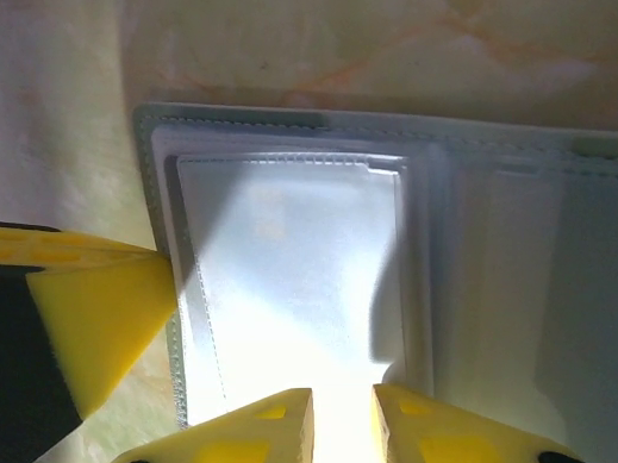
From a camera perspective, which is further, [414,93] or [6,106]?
[6,106]

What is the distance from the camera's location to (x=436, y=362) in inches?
3.54

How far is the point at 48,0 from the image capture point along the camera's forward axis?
0.442 feet

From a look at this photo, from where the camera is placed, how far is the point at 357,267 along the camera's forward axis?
0.305 feet

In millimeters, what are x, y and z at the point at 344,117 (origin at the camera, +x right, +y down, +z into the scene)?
(7, -22, 88)

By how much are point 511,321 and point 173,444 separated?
0.058 meters

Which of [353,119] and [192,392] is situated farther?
[192,392]

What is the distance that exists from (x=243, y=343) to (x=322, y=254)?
41 mm

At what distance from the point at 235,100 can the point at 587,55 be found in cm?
7.0

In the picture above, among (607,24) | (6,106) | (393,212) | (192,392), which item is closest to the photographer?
(607,24)

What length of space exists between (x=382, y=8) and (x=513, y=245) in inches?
1.80

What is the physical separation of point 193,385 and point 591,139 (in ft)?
0.420

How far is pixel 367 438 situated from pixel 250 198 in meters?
0.063

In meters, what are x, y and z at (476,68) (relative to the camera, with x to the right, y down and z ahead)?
(0.027, -0.026, 0.072)

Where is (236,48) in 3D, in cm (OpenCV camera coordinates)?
(-1.5, -3.9, 10.0)

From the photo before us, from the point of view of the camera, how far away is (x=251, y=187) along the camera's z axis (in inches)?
4.04

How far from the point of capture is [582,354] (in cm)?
7.2

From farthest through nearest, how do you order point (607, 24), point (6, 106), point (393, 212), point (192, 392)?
point (6, 106) > point (192, 392) > point (393, 212) > point (607, 24)

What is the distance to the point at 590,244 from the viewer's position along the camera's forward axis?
6.7 centimetres

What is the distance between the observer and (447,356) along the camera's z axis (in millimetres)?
88

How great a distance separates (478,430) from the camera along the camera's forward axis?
0.228 feet

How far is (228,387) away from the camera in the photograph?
0.446 ft

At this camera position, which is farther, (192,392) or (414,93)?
(192,392)
